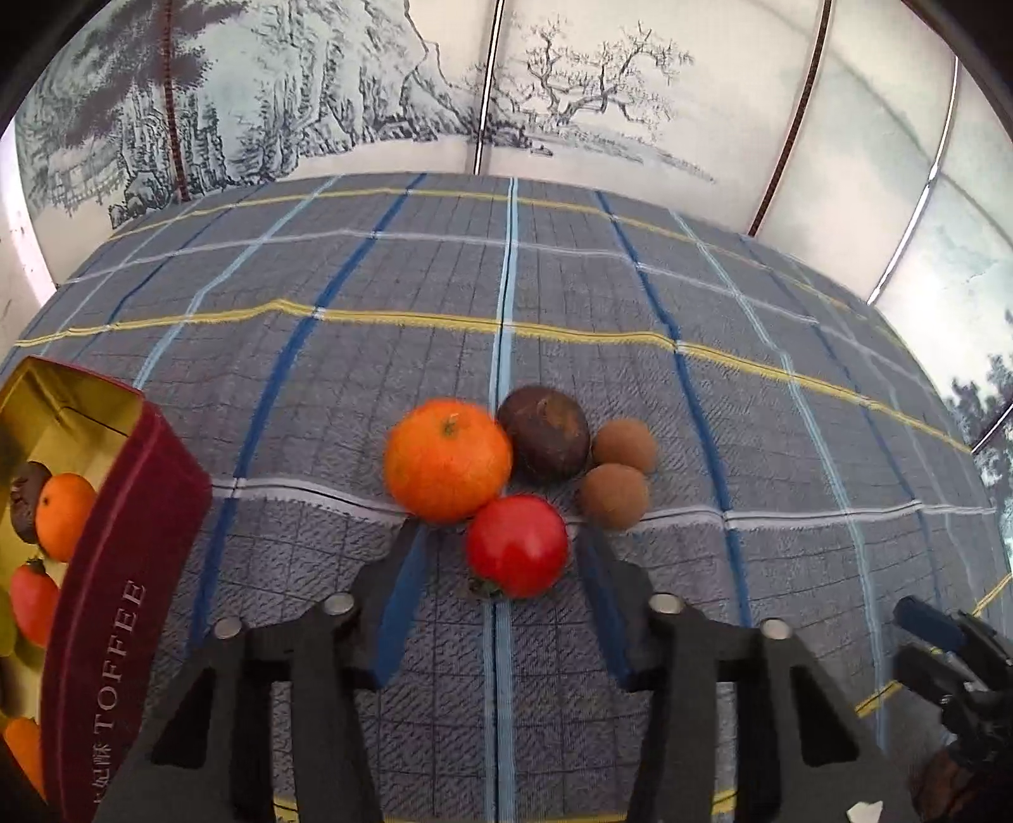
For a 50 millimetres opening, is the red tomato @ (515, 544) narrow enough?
Yes.
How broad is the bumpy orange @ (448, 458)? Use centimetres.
4.0 centimetres.
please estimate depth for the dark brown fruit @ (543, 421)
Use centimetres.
13.5 centimetres.
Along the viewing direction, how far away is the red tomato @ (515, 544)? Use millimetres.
104 millimetres.
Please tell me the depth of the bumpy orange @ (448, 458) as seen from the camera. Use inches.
4.4 inches.
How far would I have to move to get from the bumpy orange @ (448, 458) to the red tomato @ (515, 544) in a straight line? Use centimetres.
3.1 centimetres.
